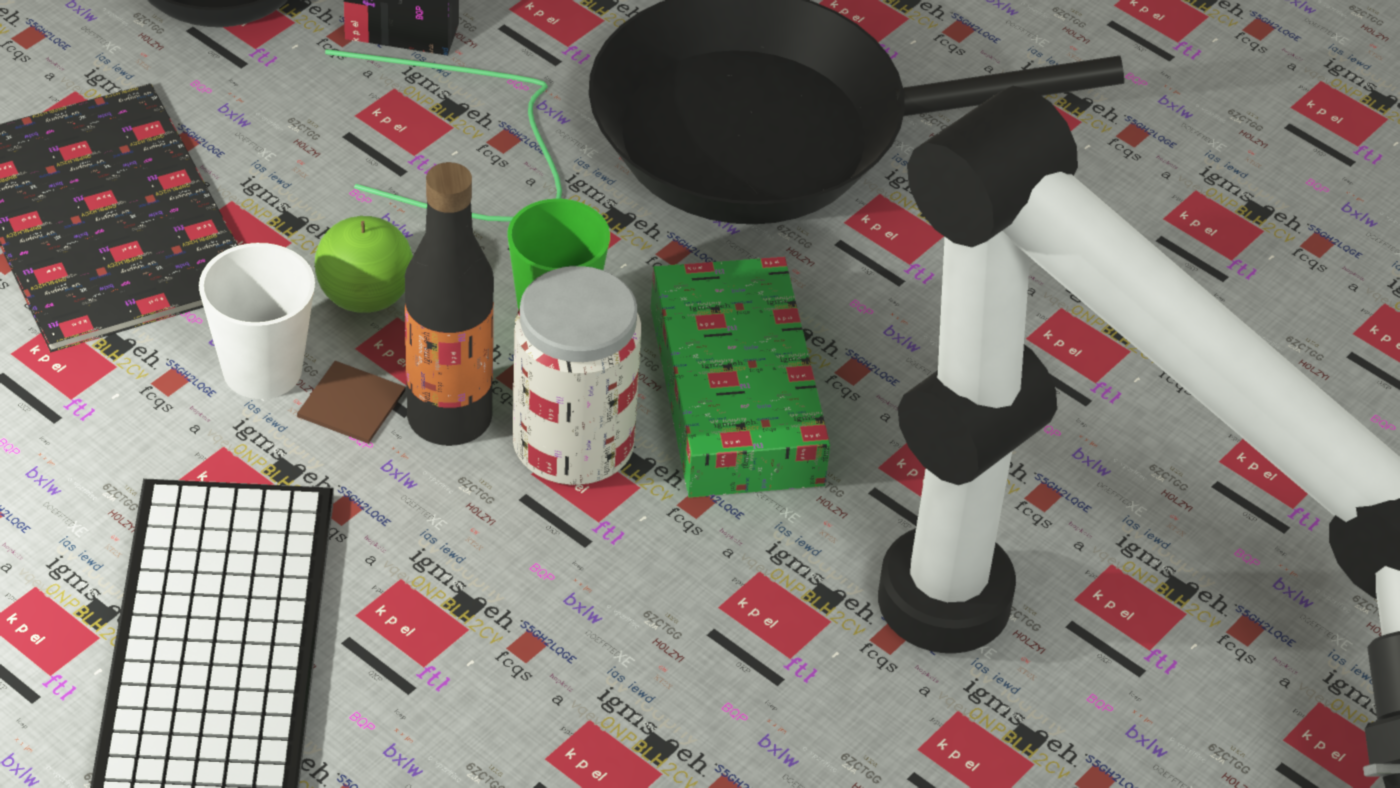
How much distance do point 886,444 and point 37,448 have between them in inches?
23.28

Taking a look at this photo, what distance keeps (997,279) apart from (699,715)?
37.9 centimetres

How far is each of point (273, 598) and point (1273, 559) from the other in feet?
2.245

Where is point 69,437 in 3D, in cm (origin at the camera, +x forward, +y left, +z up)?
(232.0, 43.8, -3.0)

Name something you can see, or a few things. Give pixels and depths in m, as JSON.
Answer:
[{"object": "tile", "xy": [351, 402], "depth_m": 2.350}]

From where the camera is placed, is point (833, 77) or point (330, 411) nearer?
point (330, 411)

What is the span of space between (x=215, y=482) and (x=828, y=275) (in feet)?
1.596

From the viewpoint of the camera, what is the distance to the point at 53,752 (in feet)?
7.023

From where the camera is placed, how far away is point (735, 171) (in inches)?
99.54

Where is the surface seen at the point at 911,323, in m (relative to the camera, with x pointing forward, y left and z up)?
(2.437, -0.154, 0.051)

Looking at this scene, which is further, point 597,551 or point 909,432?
point 597,551

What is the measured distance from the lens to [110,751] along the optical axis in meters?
2.123

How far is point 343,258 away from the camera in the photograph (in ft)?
7.774

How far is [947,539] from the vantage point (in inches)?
85.57

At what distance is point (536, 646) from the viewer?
221.9 cm

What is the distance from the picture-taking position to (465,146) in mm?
2537

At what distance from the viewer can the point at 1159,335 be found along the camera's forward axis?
1986 millimetres

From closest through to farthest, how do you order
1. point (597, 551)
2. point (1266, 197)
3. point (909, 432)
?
1. point (909, 432)
2. point (597, 551)
3. point (1266, 197)
